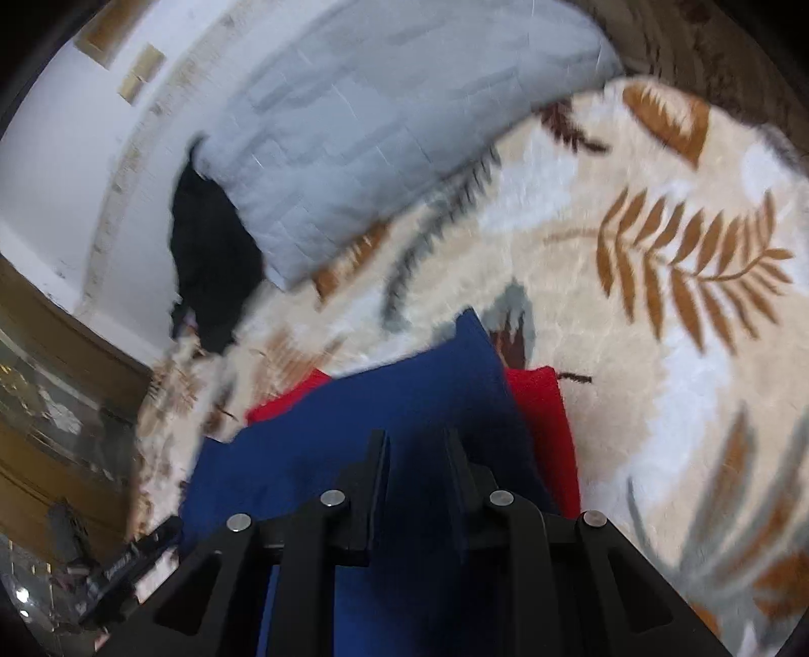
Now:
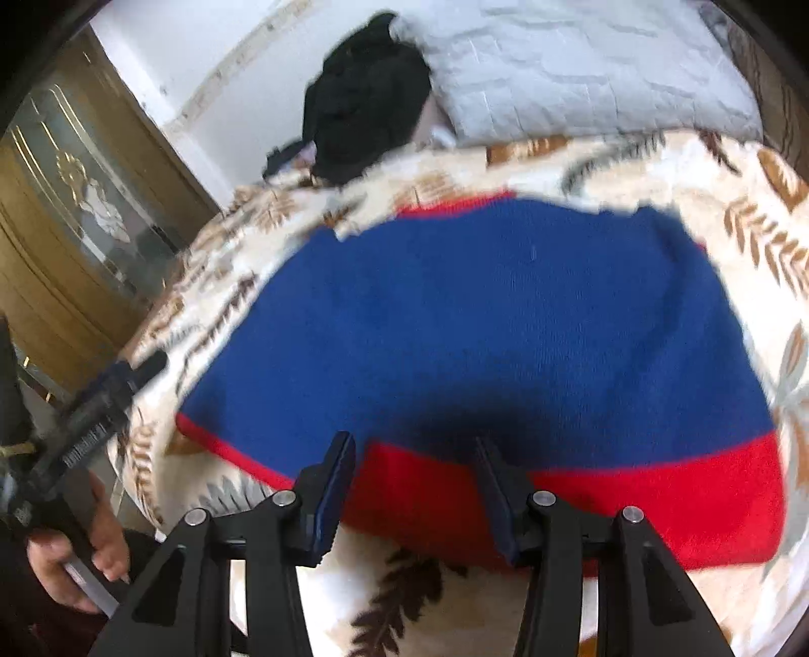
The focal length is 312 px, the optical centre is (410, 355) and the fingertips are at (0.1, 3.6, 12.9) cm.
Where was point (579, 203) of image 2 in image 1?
[395, 347]
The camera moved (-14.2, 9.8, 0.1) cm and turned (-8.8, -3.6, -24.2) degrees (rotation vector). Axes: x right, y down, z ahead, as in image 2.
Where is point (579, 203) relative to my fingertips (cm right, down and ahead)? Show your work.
In image 1: (395, 347)
Lens distortion: too large to triangulate
Depth by eye: about 23.6 cm
Right of the camera: about 15.9 cm
Down from the camera: about -14.4 cm
From the fingertips = (right, down, depth) - fingertips = (15.9, -14.4, 23.6) - (0.1, 3.6, 12.9) = (15.8, -18.0, 10.7) cm
Between the fingers? no
